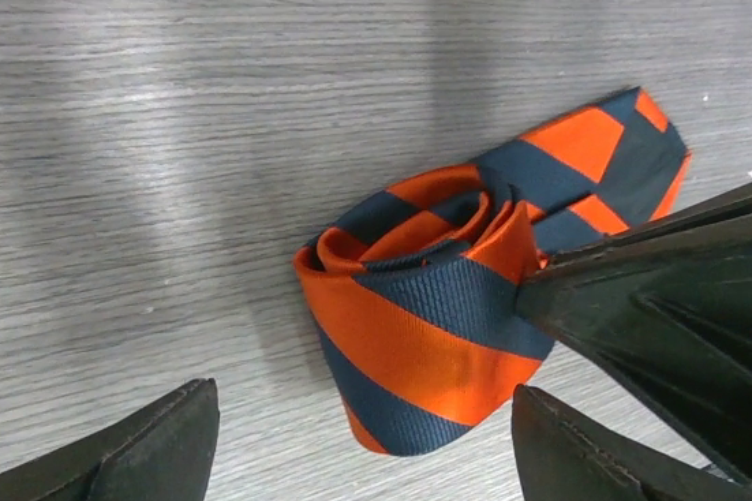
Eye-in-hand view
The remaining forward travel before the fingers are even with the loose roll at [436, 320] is 1.4 centimetres.
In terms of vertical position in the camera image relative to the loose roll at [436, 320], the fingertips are further down.
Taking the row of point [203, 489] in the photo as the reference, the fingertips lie above it.
